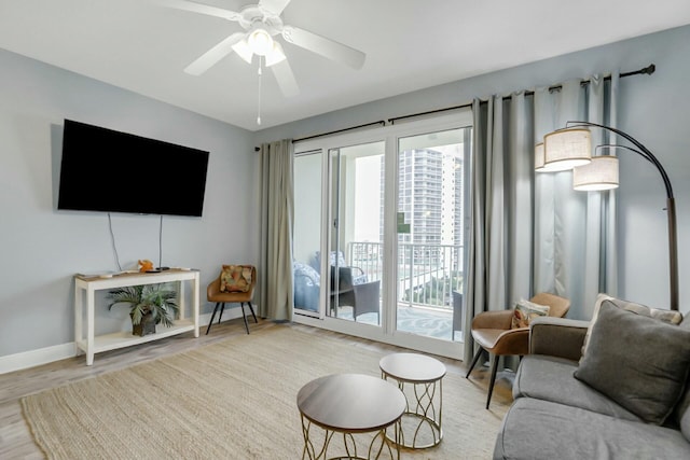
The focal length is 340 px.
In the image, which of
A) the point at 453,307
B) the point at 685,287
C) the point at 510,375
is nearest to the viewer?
the point at 685,287

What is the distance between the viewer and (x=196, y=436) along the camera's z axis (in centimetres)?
192

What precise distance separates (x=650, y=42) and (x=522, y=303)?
2.06m

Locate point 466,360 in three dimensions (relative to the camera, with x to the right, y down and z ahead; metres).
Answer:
(1.06, 1.14, 2.92)

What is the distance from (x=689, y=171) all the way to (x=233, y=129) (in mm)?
4577

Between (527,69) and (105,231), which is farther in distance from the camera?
(105,231)

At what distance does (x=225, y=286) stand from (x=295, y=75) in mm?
2581

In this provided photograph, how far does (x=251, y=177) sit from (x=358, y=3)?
317cm

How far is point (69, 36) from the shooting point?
249cm

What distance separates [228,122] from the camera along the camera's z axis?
4453 millimetres

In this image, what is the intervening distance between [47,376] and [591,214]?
4.38m

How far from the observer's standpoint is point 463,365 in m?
2.96

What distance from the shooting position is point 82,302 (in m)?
3.20

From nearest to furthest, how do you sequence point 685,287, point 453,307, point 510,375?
1. point 685,287
2. point 510,375
3. point 453,307

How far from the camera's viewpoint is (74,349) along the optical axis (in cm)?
313

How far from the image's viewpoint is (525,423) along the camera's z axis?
130 centimetres

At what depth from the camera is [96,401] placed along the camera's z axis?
229 cm

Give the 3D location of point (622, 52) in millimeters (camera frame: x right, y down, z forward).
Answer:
(2034, -1303, 2455)

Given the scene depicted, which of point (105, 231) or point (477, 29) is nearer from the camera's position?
point (477, 29)

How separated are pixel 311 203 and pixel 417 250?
1.57 m

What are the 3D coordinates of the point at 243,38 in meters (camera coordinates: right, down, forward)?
(-0.60, -1.13, 1.98)

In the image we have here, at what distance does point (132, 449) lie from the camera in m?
1.79

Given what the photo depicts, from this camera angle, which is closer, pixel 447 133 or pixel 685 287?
pixel 685 287
